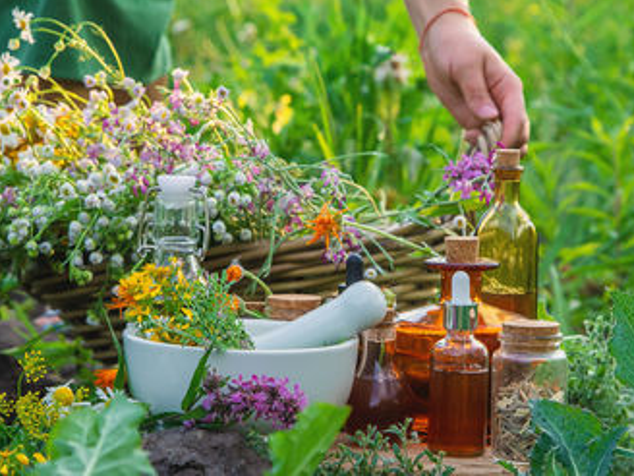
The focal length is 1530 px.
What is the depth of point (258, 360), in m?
0.890
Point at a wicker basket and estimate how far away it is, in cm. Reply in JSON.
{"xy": [252, 256], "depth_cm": 106.3}
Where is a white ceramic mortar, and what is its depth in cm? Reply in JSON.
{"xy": [182, 362], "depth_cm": 89.9}
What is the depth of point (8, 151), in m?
1.064
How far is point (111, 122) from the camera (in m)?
1.039
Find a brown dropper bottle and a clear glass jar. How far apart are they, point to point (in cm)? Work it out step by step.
Brown dropper bottle: pixel (459, 378), depth ≈ 91.1 cm
Clear glass jar: pixel (524, 384), depth ≈ 92.3 cm
Offset across the image ≈ 4.1 cm
Depth offset = 92.3 − 91.1 = 1.2 cm
Straight-line distance = √(offset across the image² + depth offset²) = √(4.1² + 1.2²) = 4.3 cm
